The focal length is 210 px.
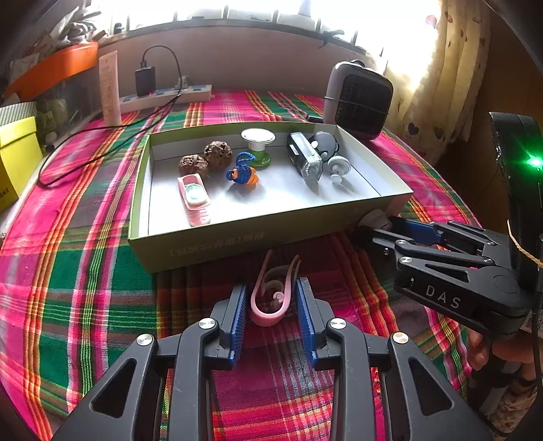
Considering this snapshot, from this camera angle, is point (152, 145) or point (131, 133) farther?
point (131, 133)

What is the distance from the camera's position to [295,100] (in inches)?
17.58

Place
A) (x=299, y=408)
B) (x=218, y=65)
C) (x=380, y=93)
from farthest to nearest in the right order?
1. (x=218, y=65)
2. (x=380, y=93)
3. (x=299, y=408)

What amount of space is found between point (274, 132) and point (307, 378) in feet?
0.798

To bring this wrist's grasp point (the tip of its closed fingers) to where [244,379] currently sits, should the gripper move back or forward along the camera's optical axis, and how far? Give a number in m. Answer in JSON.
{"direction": "back", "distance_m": 0.039}

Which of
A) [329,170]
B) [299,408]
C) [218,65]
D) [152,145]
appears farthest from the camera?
[218,65]

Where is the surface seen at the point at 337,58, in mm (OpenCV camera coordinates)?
(211, -547, 475)

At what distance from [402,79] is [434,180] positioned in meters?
0.507

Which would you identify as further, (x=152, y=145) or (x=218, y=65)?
(x=218, y=65)

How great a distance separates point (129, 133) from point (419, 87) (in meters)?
0.873

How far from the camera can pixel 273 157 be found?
0.229 metres

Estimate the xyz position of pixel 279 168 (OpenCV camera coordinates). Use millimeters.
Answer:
(9, -66, 216)

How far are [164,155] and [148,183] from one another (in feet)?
0.186

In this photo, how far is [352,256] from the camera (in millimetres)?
157

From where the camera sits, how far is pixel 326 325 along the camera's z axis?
0.076 meters

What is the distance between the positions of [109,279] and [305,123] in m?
0.263

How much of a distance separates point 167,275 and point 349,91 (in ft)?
1.131

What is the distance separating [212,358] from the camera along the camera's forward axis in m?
0.062

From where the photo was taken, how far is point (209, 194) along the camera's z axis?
17.6 centimetres

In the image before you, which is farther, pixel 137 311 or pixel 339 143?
pixel 339 143

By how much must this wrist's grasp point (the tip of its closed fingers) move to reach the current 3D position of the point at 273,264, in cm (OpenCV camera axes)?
(0.1, -1.2, 1.1)

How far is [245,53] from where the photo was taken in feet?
1.372

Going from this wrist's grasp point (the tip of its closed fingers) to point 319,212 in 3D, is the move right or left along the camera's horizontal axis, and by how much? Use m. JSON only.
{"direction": "right", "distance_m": 0.032}

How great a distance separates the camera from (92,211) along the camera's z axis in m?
0.145

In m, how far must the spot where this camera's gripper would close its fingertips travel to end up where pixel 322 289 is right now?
0.035

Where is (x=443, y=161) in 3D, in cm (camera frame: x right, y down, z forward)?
(82.2, -32.9, 70.5)

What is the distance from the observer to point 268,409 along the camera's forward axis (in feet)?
0.267
